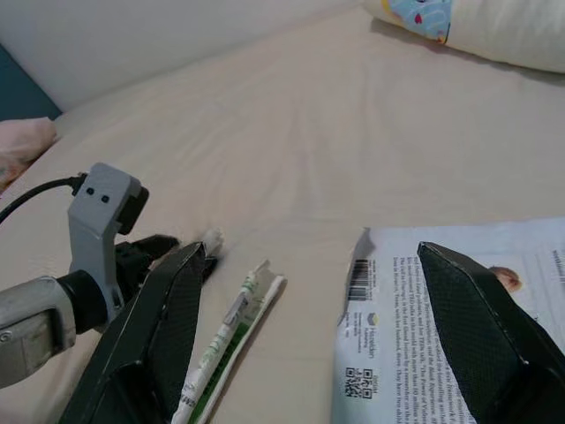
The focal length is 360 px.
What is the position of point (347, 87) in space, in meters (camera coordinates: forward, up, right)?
(0.531, 0.176, 0.095)

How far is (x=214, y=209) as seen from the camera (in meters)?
0.432

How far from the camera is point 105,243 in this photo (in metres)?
0.255

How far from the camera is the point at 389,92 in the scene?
0.469 m

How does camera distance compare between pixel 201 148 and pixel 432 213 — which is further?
pixel 201 148

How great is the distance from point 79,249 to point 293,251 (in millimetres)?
171

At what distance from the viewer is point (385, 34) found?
25.01 inches

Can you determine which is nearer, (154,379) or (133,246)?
(154,379)

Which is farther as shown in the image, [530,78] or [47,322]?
[530,78]

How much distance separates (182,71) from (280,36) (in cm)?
27.5

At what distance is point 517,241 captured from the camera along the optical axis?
0.667 ft

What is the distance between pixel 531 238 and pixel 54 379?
412 mm

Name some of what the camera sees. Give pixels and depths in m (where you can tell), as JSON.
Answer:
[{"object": "printed leaflet", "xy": [424, 291]}, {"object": "wrapper", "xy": [229, 327], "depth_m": 0.260}]

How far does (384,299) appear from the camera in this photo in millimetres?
228

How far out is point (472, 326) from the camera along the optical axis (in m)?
0.079

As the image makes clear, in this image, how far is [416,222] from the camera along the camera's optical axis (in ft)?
0.917

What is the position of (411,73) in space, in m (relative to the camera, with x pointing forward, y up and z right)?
(0.479, 0.178, 0.172)

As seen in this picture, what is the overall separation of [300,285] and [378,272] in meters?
0.066
